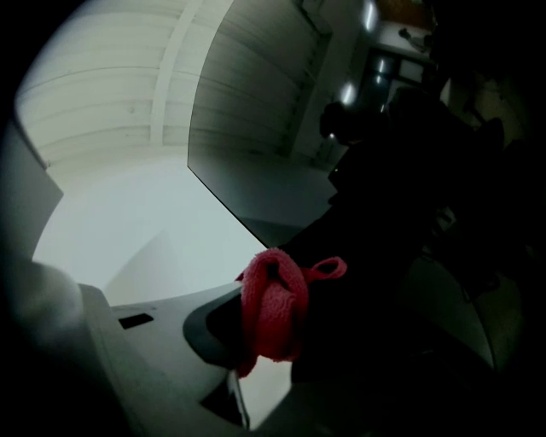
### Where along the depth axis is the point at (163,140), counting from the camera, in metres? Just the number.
0.887

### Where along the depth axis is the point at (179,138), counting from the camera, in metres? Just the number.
0.992

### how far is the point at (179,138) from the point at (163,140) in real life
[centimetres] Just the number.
16.0

